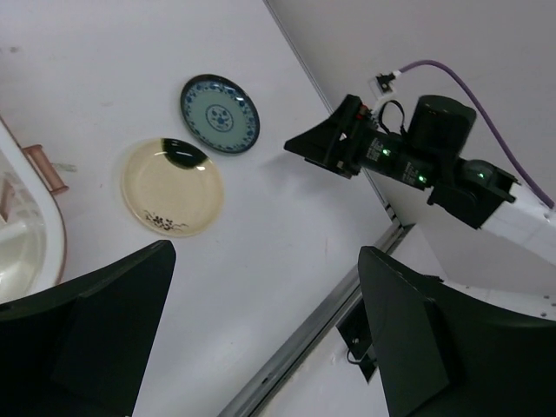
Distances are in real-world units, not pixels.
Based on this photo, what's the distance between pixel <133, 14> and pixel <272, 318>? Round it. Roughly 55 centimeters.
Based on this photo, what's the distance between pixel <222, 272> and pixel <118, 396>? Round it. Roughly 42 centimeters.
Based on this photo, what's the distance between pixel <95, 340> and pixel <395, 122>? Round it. Roughly 79 centimeters.
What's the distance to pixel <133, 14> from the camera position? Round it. Roughly 56 centimeters.
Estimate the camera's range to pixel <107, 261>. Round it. Roughly 43 centimeters.
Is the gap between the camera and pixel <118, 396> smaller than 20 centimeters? Yep.
